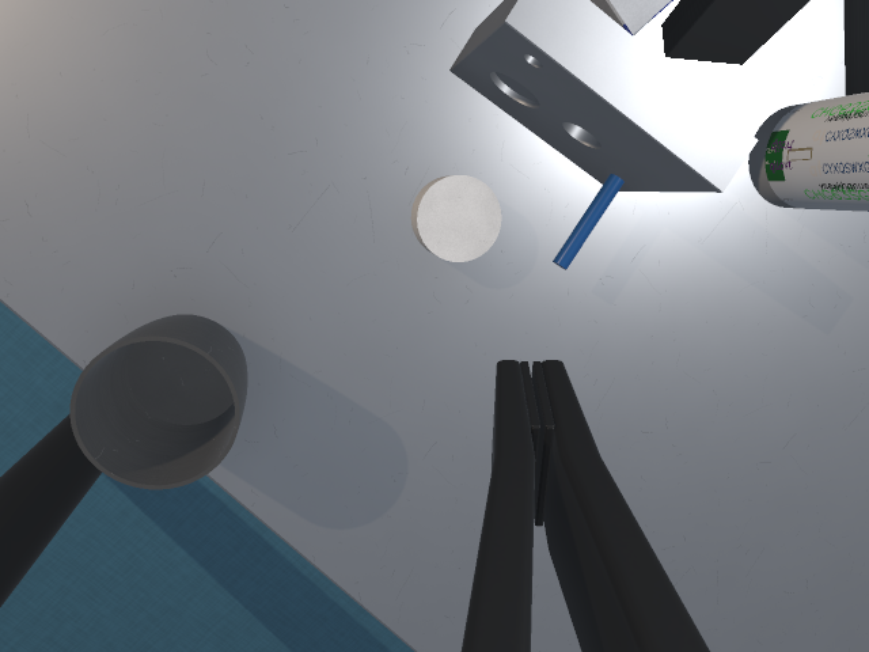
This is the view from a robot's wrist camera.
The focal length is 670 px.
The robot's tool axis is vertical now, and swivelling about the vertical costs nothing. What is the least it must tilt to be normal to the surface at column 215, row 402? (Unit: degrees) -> 0
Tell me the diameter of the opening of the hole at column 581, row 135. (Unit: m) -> 0.02
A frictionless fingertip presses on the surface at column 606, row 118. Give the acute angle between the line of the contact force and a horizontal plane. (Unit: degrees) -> 0
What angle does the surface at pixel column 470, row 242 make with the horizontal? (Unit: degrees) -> 0
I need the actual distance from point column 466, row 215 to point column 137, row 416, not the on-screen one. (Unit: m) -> 0.20
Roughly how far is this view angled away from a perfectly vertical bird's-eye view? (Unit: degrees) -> 15
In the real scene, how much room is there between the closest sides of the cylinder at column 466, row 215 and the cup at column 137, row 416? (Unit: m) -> 0.11
